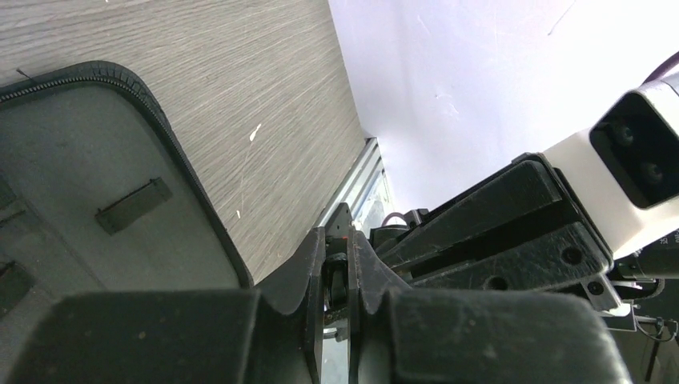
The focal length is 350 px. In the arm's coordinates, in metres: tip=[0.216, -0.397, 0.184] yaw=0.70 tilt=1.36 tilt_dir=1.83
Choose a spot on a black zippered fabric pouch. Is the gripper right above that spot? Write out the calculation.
Black zippered fabric pouch: pixel (111, 227)
Where the gripper would land: (109, 244)
Offset right in the image ≈ -0.001 m
Offset up in the image ≈ 0.011 m
Image right, in the arm's axes = (cos(yaw), sin(yaw)) = (cos(0.70), sin(0.70)) = (0.765, 0.644)
Image up, in the arm's axes = (-sin(yaw), cos(yaw)) = (-0.644, 0.765)
Move = offset right · image right + offset up · image up = -0.001 · (0.765, 0.644) + 0.011 · (-0.644, 0.765) = (-0.008, 0.008) m
Target = tip + move = (0.216, -0.397) + (-0.008, 0.008) = (0.208, -0.389) m
Distance to move = √((-0.008)² + 0.008²) = 0.011 m
Lined up (within 0.02 m)? 0.011 < 0.02, so yes
